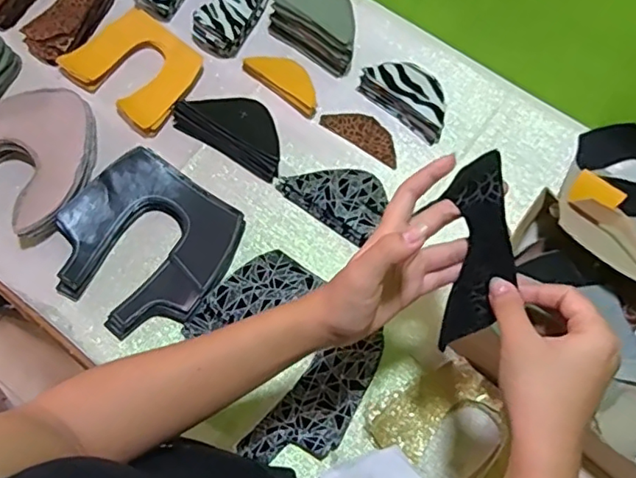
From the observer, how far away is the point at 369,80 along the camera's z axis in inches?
27.64

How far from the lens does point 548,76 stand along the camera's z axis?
0.74 metres

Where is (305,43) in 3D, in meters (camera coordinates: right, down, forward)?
(-0.020, -0.251, 0.741)

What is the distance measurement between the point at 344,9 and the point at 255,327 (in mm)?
466

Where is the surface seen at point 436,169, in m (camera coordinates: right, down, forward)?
(0.079, -0.047, 0.399)

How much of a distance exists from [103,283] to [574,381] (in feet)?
1.58

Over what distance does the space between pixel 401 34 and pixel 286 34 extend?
0.510 ft

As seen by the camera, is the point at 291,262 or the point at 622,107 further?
the point at 622,107

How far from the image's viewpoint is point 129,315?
586mm

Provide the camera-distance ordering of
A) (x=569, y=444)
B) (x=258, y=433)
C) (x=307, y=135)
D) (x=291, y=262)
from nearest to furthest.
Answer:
(x=569, y=444)
(x=258, y=433)
(x=291, y=262)
(x=307, y=135)

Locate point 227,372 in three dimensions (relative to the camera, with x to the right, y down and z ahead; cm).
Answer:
(-6.2, 9.0, 36.9)

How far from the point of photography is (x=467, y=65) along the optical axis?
78.2cm

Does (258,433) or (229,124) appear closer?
(258,433)

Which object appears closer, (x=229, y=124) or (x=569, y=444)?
(x=569, y=444)

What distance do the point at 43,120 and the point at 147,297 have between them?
0.810 ft

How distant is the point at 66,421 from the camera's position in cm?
34.0

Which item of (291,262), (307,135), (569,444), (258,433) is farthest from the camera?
(307,135)

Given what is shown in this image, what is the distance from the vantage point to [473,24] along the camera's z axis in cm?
76.1

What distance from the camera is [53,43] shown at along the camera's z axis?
0.70 meters

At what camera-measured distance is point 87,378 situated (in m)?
0.37

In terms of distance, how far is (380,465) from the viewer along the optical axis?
0.55m

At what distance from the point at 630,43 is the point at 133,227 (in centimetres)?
57.9

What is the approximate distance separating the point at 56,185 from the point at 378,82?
39.7cm
